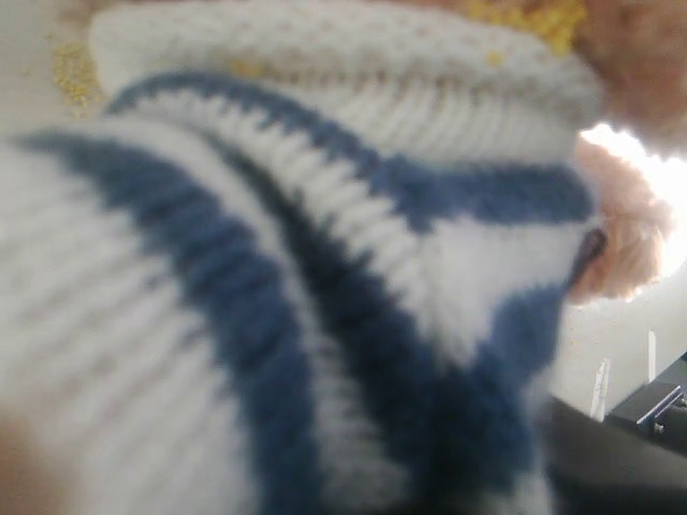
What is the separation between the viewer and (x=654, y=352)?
54.7cm

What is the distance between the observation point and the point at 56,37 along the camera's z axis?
0.174 m

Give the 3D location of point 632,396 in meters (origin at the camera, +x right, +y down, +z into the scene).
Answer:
(0.280, 0.157, 0.514)

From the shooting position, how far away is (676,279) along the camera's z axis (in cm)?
58.8

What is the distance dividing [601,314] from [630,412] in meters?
0.108

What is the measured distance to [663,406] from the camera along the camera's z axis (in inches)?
20.41

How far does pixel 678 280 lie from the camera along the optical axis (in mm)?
591

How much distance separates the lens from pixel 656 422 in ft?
1.669

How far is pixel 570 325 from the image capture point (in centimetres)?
42.0

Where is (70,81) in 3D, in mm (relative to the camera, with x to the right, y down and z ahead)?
(-90, -51, 177)

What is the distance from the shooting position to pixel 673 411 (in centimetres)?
52.4

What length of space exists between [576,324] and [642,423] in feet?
0.475

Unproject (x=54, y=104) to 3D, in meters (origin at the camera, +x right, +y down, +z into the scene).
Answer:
(-0.093, -0.042, 0.174)

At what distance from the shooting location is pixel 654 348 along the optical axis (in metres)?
0.547
